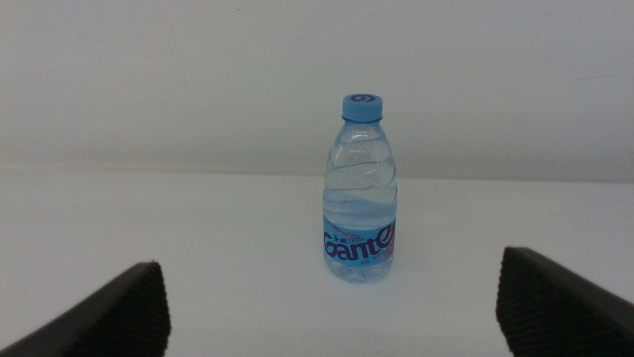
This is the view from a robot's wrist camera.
How wide does the hand have to open to take the bottle?
Options: 39 mm | 59 mm
Answer: 59 mm
Actual length of the bottle, please.
Options: 161 mm | 309 mm | 43 mm | 83 mm
Answer: 161 mm
How far from the camera would you say the bottle is?
Options: 168 mm | 348 mm
Answer: 348 mm
